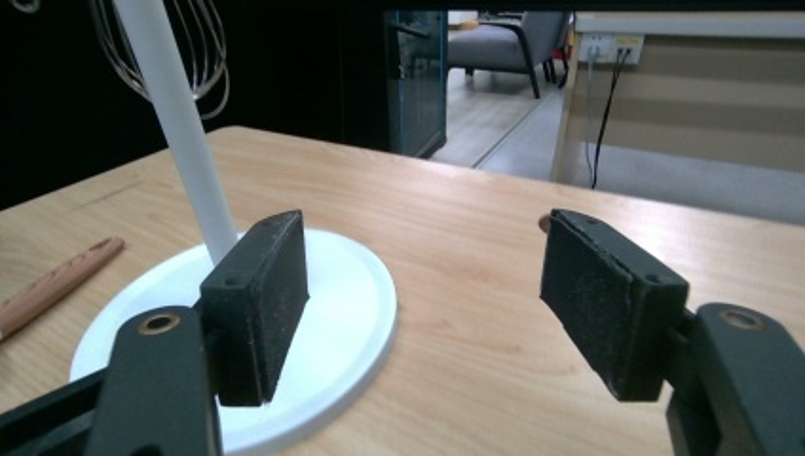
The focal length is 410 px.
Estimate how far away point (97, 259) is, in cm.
34.7
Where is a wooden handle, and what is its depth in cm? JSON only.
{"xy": [21, 308], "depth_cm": 29.0}
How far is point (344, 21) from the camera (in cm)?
137.3
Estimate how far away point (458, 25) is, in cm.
335.8
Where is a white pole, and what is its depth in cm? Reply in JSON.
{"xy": [207, 204], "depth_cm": 23.5}
